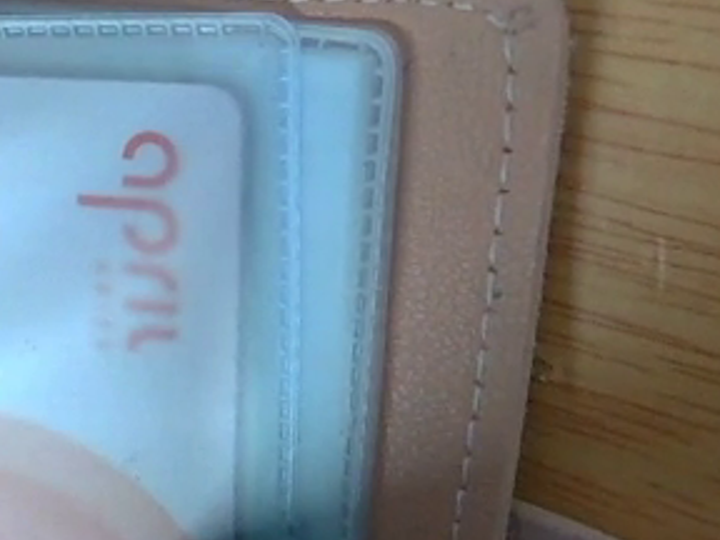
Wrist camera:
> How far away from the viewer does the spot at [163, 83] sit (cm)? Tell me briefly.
Roughly 7.9 cm.
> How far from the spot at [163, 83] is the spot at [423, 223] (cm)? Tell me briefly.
Around 2.4 cm, point to point.
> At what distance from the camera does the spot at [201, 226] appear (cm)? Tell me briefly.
I'd estimate 8.1 cm.
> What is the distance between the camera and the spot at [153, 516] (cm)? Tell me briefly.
About 9.0 cm from the camera.
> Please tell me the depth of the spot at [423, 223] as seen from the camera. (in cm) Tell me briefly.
Approximately 7.9 cm.
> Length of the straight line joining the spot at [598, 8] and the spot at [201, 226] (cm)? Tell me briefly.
That's roughly 3.4 cm.
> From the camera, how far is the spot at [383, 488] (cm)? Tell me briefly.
Approximately 8.5 cm.
